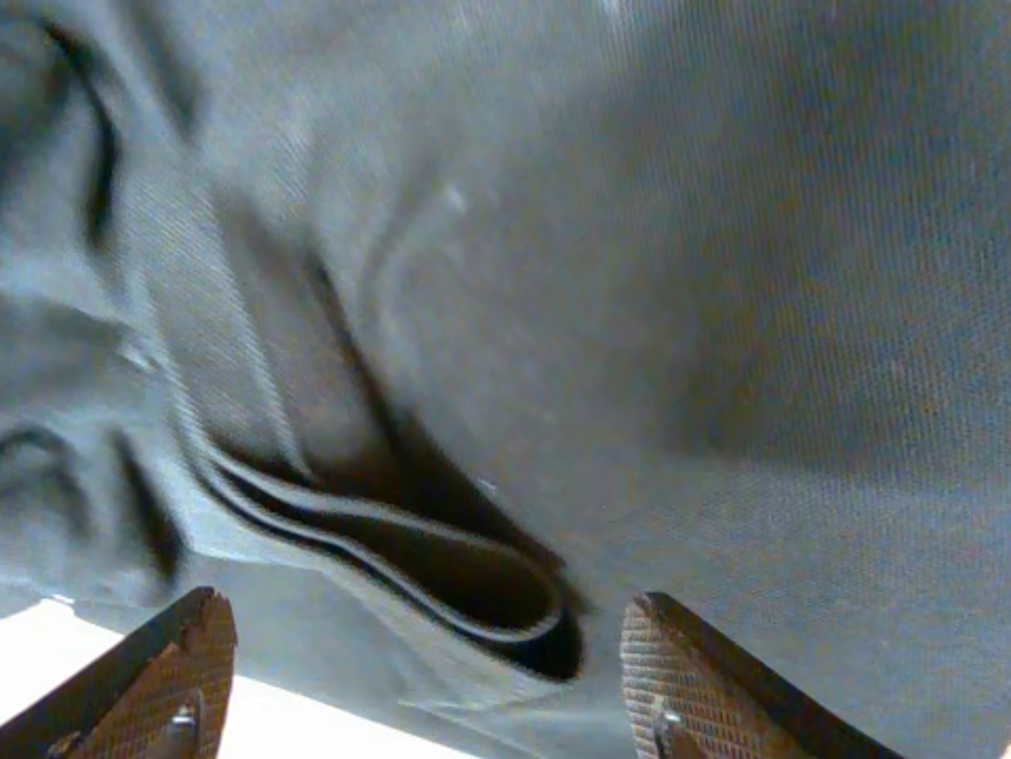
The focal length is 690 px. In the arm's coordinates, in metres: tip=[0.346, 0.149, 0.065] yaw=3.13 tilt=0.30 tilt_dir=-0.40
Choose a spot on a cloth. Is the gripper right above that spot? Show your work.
Cloth: at (439, 319)
Going straight down, the gripper lands at: (497, 466)
Offset right in the image ≈ -0.012 m
Offset up in the image ≈ 0.031 m
Image right, in the arm's axes = (cos(yaw), sin(yaw)) = (cos(3.13), sin(3.13)) = (-1.000, 0.012)
Image up, in the arm's axes = (-sin(yaw), cos(yaw)) = (-0.012, -1.000)
Move = offset right × image right + offset up × image up = -0.012 × (-1.000, 0.012) + 0.031 × (-0.012, -1.000) = (0.012, -0.031) m
New position = tip + move = (0.346, 0.149) + (0.012, -0.031) = (0.358, 0.118) m
Distance to move = √(0.012² + (-0.031)²) = 0.033 m
Lined up (within 0.02 m)? 0.033 ≥ 0.02, so no
